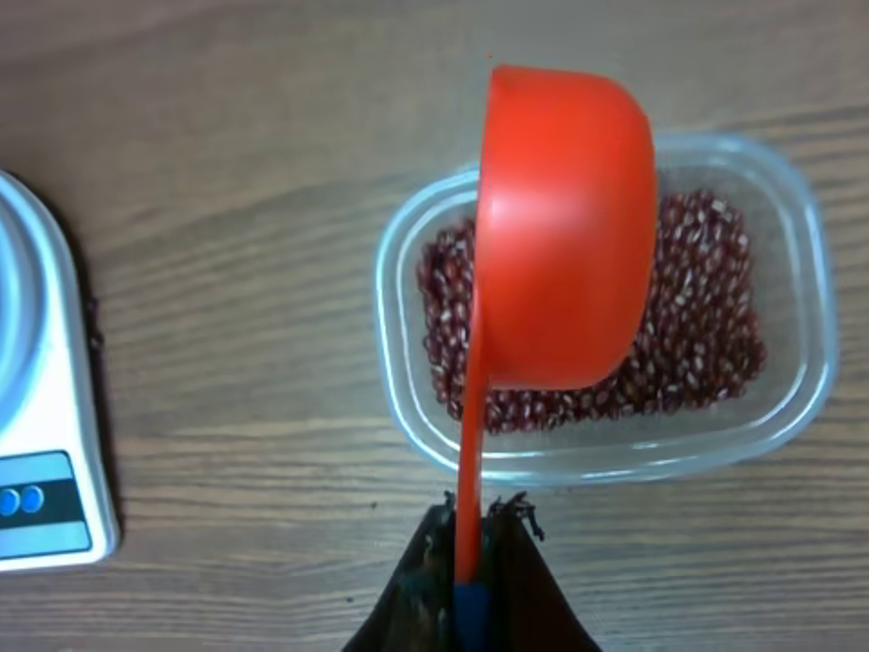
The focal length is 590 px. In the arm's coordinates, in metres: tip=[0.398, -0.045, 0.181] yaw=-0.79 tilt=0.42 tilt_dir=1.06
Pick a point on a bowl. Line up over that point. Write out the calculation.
Bowl: at (719, 171)
Going straight down, the gripper lands at: (533, 400)
Offset right in the picture: about 0.068 m
Offset up in the picture: about 0.087 m
Picture right, in the arm's axes = (cos(yaw), sin(yaw)) = (cos(-0.79), sin(-0.79)) = (0.704, -0.710)
Picture up, in the arm's axes = (-sin(yaw), cos(yaw)) = (0.710, 0.704)
Move = offset right * picture right + offset up * picture up = 0.068 * (0.704, -0.710) + 0.087 * (0.710, 0.704) = (0.110, 0.013) m
New position = tip + move = (0.398, -0.045) + (0.110, 0.013) = (0.508, -0.032) m
Distance to move = sqrt(0.110^2 + 0.013^2) = 0.111 m
Lined up to begin with (within 0.02 m)? 0.111 >= 0.02, so no
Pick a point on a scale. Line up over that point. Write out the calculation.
Scale: at (11, 491)
Going straight down, the gripper lands at: (533, 400)
Offset right in the picture: about -0.270 m
Offset up in the picture: about -0.058 m
Picture right, in the arm's axes = (cos(yaw), sin(yaw)) = (cos(-0.79), sin(-0.79)) = (0.704, -0.710)
Picture up, in the arm's axes = (-sin(yaw), cos(yaw)) = (0.710, 0.704)
Move = offset right * picture right + offset up * picture up = -0.270 * (0.704, -0.710) + (-0.058) * (0.710, 0.704) = (-0.231, 0.151) m
New position = tip + move = (0.398, -0.045) + (-0.231, 0.151) = (0.167, 0.106) m
Distance to move = sqrt((-0.231)^2 + 0.151^2) = 0.276 m
Lined up to begin with (within 0.02 m)? 0.276 >= 0.02, so no
